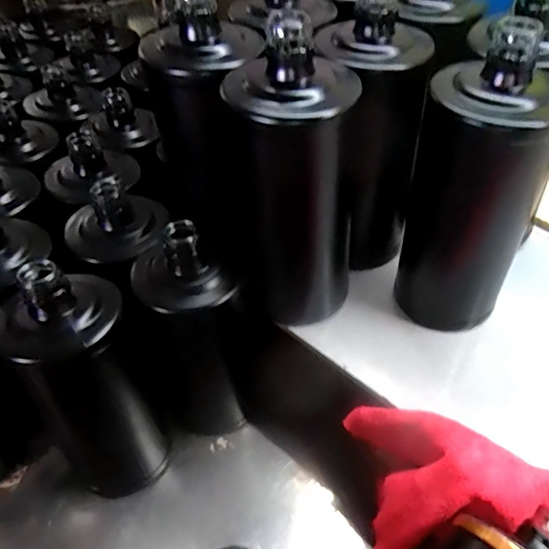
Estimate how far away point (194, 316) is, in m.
0.34
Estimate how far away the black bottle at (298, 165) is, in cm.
32.1
